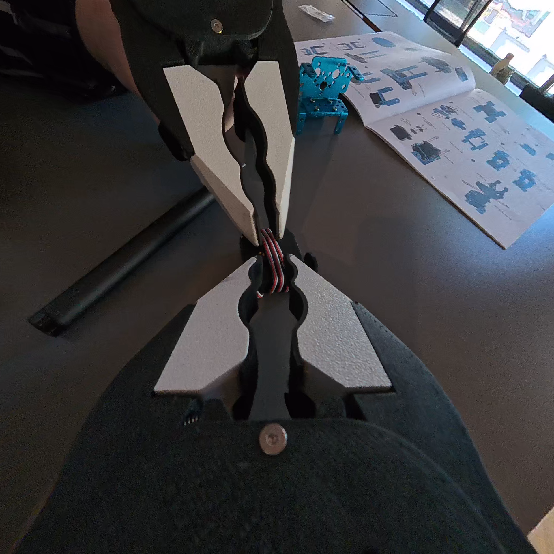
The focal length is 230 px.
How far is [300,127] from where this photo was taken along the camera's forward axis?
0.830ft

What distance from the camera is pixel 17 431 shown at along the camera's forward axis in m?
0.12

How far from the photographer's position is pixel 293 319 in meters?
0.17

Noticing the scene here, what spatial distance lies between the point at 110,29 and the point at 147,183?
96mm

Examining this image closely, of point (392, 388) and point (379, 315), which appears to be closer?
point (392, 388)

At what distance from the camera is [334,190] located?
0.23 m

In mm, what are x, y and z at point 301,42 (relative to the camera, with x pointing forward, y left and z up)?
(364, -38, 367)

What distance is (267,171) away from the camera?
145mm

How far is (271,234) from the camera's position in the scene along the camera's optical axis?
163mm

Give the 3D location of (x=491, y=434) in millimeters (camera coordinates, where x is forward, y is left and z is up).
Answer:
(153, -142, -104)

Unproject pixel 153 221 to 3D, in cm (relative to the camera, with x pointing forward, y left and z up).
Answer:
(18.2, 9.7, 4.3)

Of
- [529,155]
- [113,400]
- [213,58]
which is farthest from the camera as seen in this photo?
[529,155]

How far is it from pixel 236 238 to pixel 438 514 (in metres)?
0.18

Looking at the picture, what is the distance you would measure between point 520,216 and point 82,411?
1.398 feet

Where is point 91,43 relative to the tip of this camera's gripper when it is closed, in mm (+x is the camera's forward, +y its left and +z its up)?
(23, 139, 164)

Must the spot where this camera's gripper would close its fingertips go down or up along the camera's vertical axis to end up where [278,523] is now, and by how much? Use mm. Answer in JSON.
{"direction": "down", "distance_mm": 55}

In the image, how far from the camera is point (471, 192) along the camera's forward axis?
0.27m

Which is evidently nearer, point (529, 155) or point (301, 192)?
point (301, 192)

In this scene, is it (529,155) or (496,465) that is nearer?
(496,465)

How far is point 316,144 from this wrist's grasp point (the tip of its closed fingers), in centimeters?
17.9

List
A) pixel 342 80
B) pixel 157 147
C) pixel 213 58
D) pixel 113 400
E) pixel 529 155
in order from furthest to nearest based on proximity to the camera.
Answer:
1. pixel 529 155
2. pixel 342 80
3. pixel 157 147
4. pixel 213 58
5. pixel 113 400

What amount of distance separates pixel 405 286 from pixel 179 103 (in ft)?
0.66

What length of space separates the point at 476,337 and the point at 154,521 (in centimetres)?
22.9

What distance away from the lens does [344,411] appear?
58 mm

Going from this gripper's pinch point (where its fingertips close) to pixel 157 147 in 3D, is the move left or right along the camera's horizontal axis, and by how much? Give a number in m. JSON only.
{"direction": "left", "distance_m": 0.110}

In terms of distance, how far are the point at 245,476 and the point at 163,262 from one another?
0.15m

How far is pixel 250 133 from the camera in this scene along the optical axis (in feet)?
0.53
